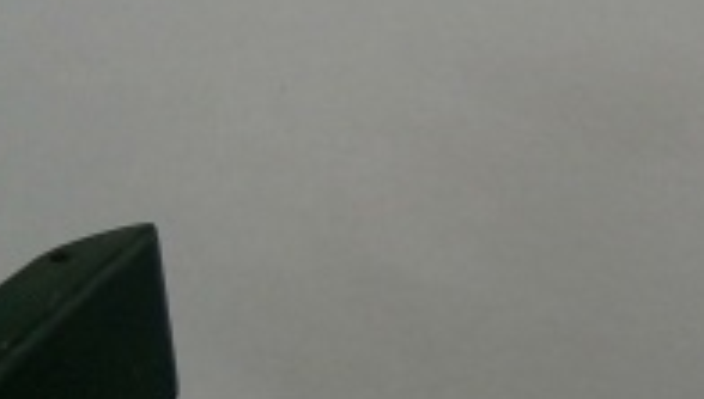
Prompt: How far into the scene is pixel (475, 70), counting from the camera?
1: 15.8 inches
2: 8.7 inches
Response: 2

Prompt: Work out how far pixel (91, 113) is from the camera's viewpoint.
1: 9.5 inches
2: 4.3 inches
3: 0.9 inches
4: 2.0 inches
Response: 1

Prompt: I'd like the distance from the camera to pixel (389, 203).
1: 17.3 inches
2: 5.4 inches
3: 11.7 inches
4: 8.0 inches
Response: 4

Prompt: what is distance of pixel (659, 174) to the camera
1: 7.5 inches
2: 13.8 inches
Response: 1

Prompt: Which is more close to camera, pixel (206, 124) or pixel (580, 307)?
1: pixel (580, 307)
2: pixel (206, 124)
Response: 1

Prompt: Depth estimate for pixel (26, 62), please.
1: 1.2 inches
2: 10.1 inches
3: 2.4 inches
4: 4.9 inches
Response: 2

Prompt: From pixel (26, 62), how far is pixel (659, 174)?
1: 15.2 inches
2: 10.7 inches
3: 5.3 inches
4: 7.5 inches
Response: 4

